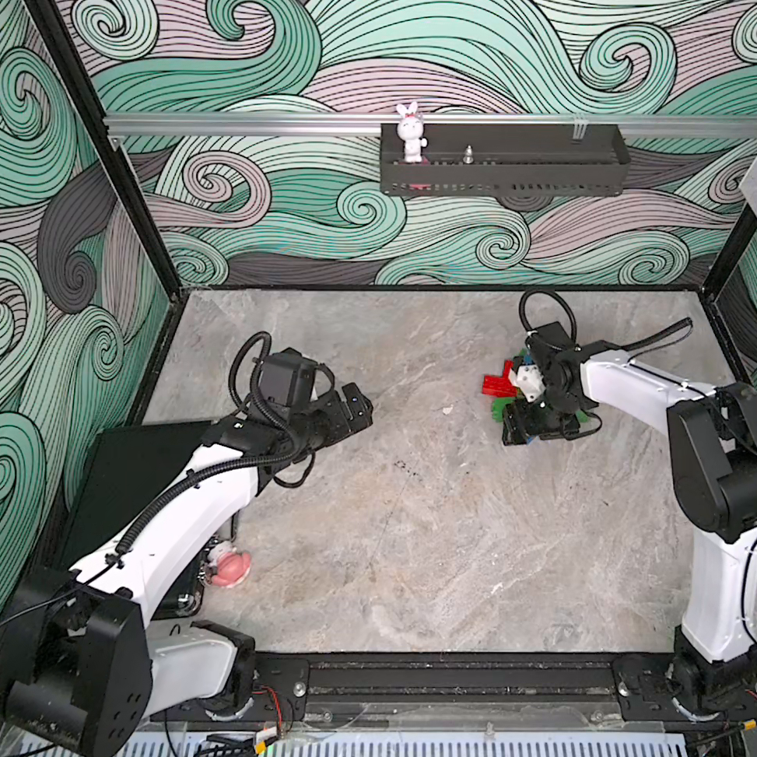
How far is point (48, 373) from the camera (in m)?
0.868
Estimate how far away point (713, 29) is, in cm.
87.6
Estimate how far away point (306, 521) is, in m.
0.900
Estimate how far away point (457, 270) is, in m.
1.241
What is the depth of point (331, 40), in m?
0.881
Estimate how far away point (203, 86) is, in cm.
93.7
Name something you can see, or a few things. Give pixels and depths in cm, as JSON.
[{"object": "black base rail", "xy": [745, 678], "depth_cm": 65.2}, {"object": "white rabbit figurine", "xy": [410, 128], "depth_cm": 90.7}, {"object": "pink white small toy", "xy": [226, 566], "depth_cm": 82.7}]
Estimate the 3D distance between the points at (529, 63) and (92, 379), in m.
0.908
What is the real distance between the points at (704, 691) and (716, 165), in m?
0.860
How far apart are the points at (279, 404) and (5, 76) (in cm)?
60.7
